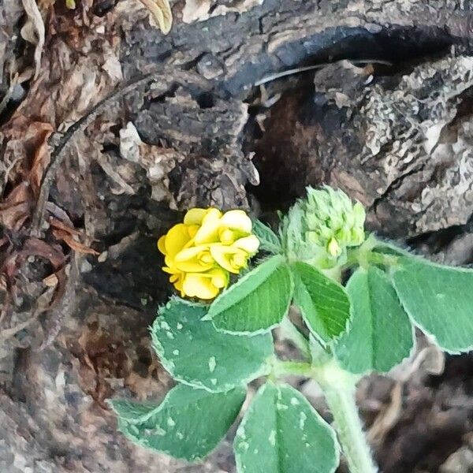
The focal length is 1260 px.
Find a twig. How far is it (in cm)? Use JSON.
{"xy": [65, 144], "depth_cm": 8.7}
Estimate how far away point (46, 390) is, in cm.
9.2
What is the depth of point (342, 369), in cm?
8.3
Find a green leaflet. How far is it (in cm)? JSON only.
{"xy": [184, 421], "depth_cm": 8.4}
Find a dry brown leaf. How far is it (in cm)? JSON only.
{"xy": [39, 154], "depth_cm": 8.8}
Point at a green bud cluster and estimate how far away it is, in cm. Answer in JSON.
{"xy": [323, 227], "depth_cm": 7.7}
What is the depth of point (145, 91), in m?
0.09
